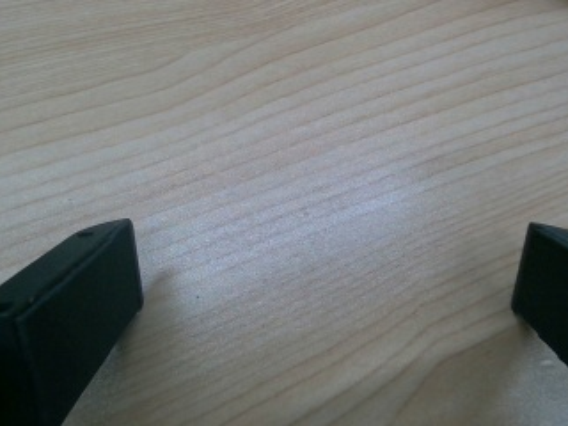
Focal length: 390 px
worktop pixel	[295, 134]
